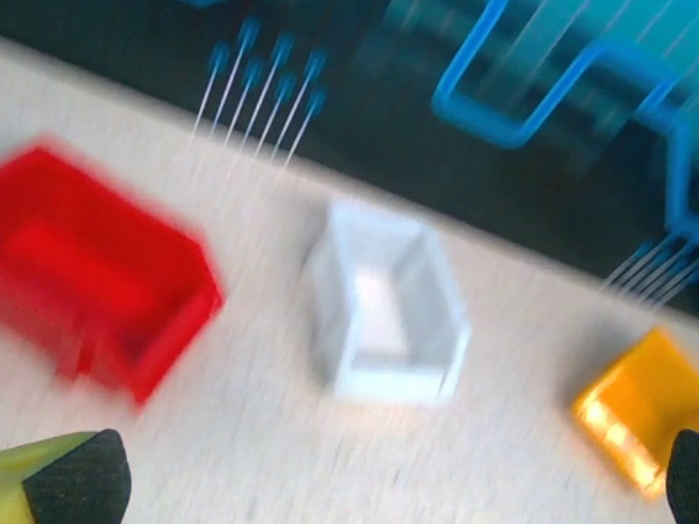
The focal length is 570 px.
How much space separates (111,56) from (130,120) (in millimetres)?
69

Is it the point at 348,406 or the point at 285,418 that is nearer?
the point at 285,418

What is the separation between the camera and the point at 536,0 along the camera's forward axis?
0.55m

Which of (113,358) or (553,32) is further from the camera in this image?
(553,32)

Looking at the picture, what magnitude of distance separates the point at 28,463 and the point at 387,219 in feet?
1.65

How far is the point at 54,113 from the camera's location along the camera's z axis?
576 mm

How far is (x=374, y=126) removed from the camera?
657 mm

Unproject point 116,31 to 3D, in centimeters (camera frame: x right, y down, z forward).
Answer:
(-23.8, -23.6, 59.2)

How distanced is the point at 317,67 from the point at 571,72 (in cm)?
27.6

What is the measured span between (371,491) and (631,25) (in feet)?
1.70

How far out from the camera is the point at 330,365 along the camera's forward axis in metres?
0.50

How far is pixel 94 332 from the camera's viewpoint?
1.211ft

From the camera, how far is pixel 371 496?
17.94 inches

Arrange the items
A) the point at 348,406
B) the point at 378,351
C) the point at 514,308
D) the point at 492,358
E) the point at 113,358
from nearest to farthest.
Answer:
the point at 113,358
the point at 348,406
the point at 378,351
the point at 492,358
the point at 514,308

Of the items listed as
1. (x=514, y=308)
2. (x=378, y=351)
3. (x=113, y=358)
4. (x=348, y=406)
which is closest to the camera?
(x=113, y=358)

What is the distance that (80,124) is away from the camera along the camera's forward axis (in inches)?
22.89

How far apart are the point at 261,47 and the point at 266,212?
6.77 inches

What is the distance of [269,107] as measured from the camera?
0.65m

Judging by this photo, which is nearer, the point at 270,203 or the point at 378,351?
the point at 378,351

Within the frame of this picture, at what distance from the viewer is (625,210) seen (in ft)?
2.39

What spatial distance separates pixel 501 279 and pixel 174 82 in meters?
0.46

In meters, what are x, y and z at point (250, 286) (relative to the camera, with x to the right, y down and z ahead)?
(-0.092, 0.023, 0.541)

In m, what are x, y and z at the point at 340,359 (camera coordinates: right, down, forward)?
(-0.007, 0.080, 0.471)
